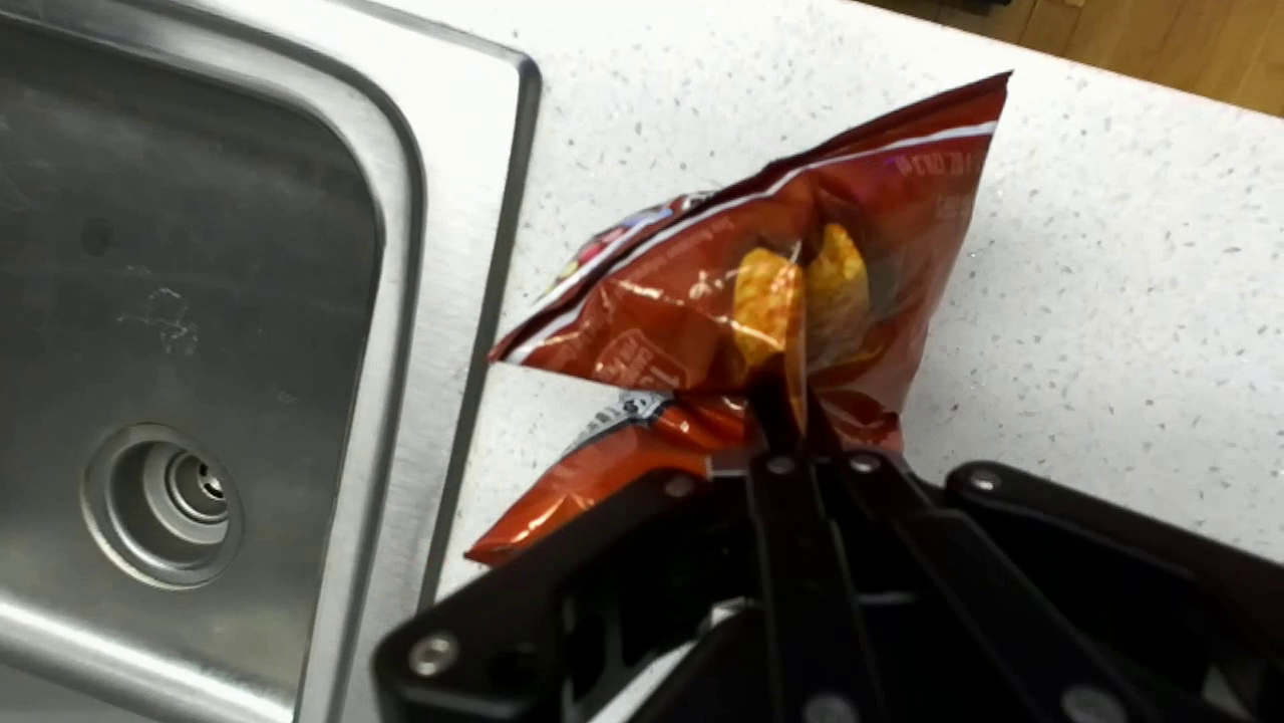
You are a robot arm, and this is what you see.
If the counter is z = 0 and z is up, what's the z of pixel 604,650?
17.0cm
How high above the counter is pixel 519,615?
18.2cm
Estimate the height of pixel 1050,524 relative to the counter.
15.3cm
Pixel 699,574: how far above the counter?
15.1cm
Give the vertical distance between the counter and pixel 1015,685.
19.3cm
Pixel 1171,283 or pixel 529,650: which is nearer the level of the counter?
pixel 1171,283
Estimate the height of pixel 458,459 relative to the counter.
0.0cm
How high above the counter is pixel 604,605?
16.9cm
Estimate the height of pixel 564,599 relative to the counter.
17.7cm
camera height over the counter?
25.9cm
